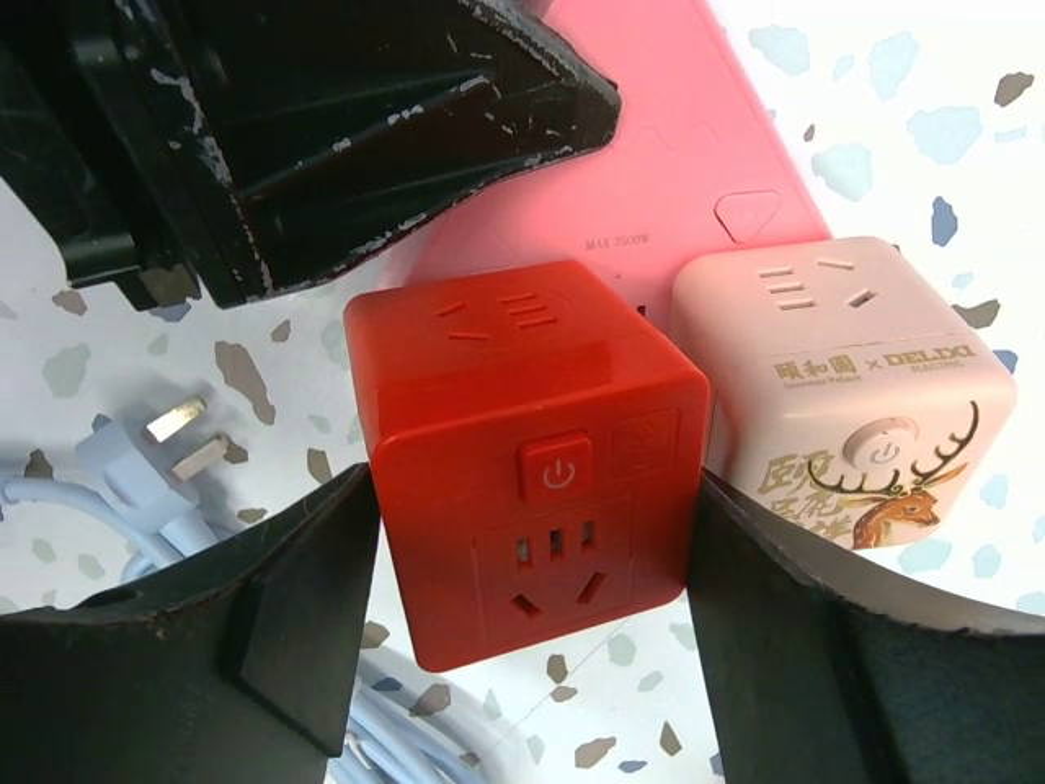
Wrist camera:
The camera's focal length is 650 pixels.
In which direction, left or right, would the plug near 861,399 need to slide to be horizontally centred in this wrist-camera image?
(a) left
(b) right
a
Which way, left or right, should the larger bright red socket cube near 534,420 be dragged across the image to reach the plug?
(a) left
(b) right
b
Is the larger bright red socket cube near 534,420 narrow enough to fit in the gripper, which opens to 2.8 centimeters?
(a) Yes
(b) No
b
